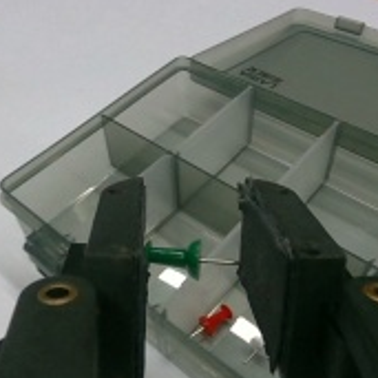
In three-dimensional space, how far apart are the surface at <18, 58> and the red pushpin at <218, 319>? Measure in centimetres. About 25.9 cm, straight-line.
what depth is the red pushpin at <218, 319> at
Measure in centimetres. About 20.0 cm.
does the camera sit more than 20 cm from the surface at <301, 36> yes
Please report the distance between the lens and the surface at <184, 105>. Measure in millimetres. The camera is 292 mm from the surface at <184, 105>.
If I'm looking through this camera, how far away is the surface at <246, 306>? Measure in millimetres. Roughly 211 mm.
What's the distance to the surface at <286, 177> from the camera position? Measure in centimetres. 20.9 cm or so.
